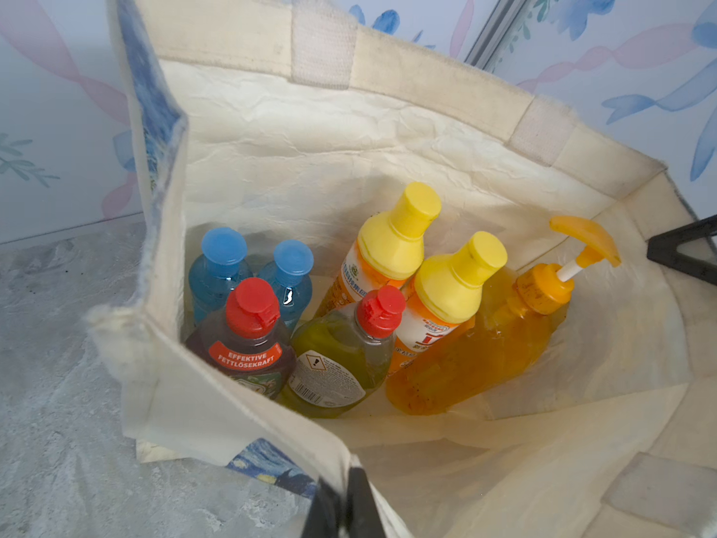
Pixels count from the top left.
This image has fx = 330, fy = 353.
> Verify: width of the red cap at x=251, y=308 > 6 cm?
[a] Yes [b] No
[b]
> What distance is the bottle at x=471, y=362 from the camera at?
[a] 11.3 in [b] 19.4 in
[a]
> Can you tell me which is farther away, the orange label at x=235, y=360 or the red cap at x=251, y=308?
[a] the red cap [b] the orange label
[b]
